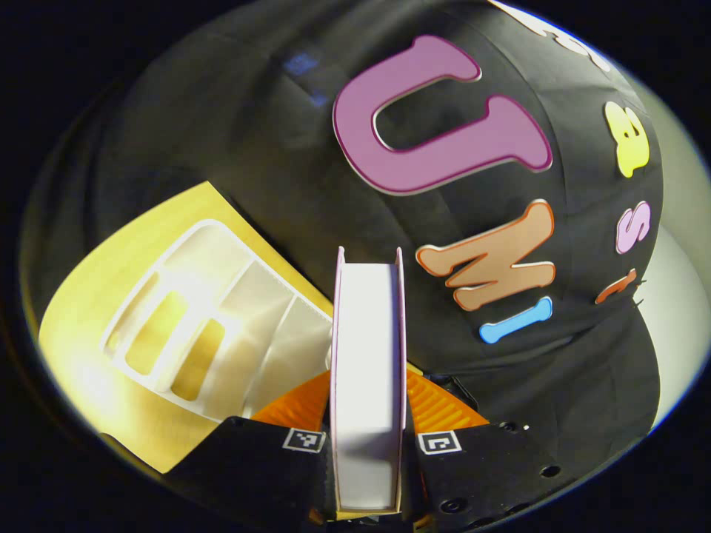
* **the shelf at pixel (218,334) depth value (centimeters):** 36
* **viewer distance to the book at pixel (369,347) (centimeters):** 11
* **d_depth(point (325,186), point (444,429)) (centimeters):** 34
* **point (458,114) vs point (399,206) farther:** point (399,206)
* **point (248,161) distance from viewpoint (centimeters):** 39
